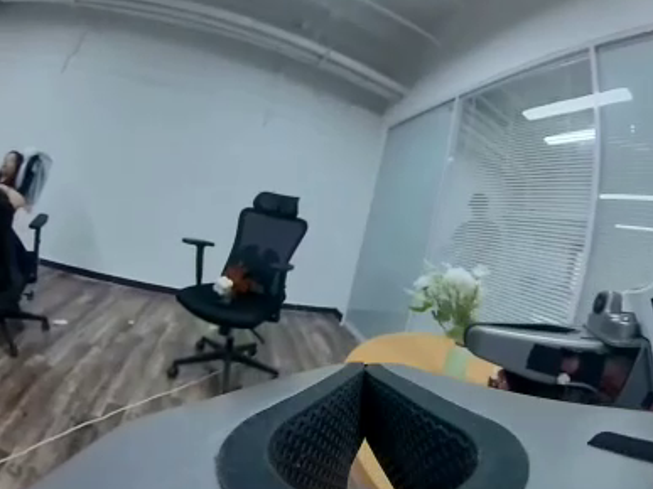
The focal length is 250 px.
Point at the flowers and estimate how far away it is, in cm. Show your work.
Location: (449, 297)
Edge pixels: (420, 274), (478, 310)
Size in the image = √((478 - 420)² + (310 - 274)²) = 68 px
True size ≈ 16.0 cm
Distance = focal length × true size / size in the image = 250 × 16.0 / 68 = 58.8 cm
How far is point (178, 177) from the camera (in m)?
2.178
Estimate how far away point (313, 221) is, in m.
2.752
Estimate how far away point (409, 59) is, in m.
2.588
